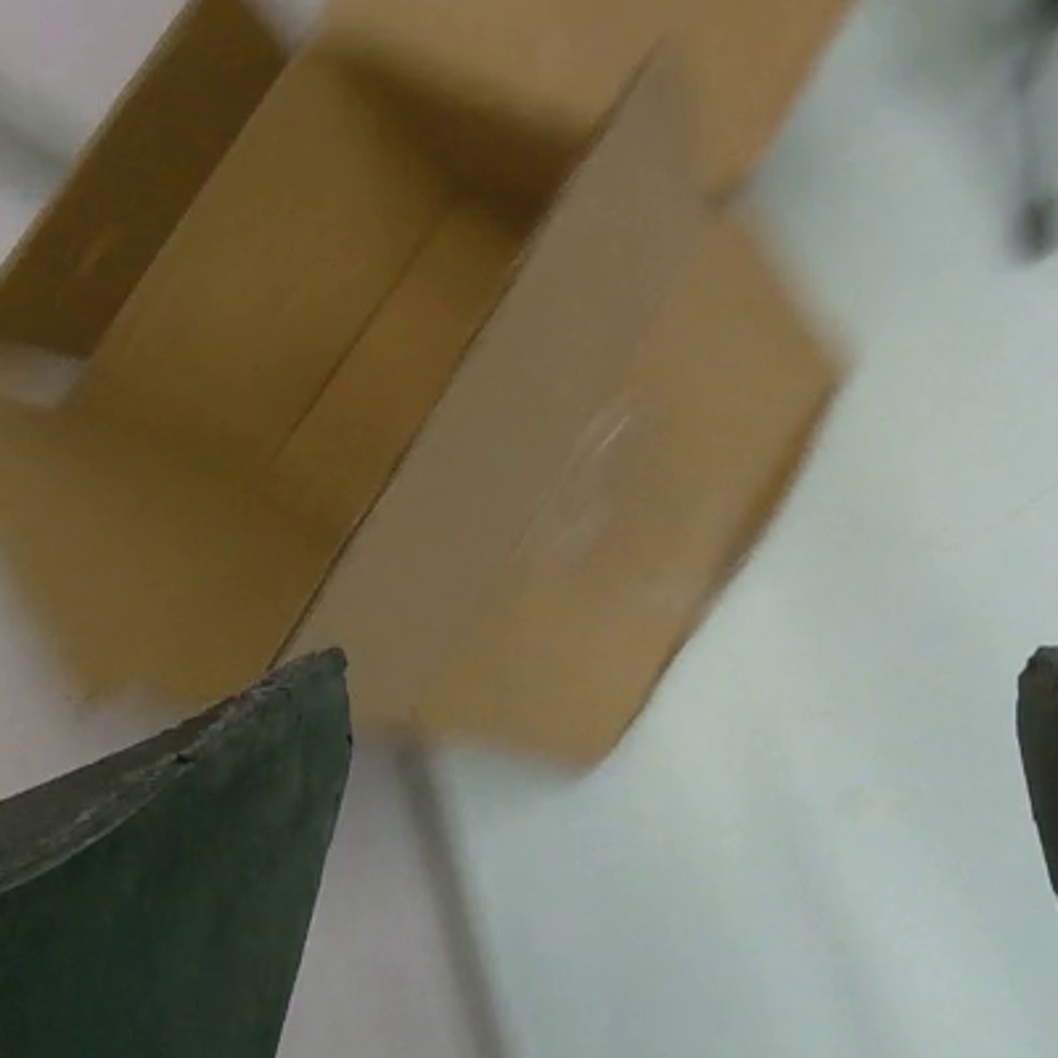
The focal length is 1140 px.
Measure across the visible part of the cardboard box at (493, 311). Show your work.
Actual span ≈ 32.1 cm
Edges: (17, 253), (826, 352)
Span in pixels = √((826 - 17)² + (352 - 253)²) = 815 px
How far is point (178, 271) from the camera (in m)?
0.535
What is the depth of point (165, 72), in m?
0.450
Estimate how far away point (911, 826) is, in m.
0.398
